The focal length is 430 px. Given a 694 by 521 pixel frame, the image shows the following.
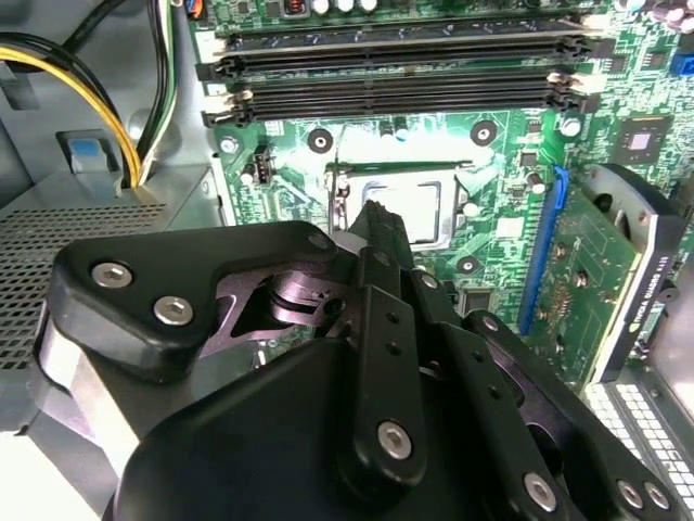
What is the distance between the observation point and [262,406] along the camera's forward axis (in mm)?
68

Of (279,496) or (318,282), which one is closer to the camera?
(279,496)

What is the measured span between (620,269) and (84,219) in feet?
0.70

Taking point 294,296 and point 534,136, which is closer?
point 294,296

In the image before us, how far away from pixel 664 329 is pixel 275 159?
25.4 centimetres

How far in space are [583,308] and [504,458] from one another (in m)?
0.14

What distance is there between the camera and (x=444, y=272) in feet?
0.80

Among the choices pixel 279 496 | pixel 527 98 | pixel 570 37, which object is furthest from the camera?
pixel 527 98

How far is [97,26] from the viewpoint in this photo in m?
0.18

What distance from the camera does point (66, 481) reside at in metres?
0.11

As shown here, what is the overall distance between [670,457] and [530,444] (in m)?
0.23

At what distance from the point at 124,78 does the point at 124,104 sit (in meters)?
0.01

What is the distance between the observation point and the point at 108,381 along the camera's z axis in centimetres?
6.6

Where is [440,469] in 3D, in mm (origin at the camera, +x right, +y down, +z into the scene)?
(16, 35, 71)

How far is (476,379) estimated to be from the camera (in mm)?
86

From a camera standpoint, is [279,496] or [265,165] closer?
[279,496]

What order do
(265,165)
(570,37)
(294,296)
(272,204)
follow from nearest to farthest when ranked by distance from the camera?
(294,296)
(570,37)
(265,165)
(272,204)

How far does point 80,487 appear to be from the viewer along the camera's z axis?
0.374 ft

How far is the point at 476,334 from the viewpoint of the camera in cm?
10.3

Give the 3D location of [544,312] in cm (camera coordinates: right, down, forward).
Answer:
(10.5, 2.8, 22.5)

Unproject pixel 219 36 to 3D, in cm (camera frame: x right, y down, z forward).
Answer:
(-4.9, -8.6, 16.5)

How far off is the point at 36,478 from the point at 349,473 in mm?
96

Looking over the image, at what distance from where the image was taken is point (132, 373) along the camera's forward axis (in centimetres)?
6.9
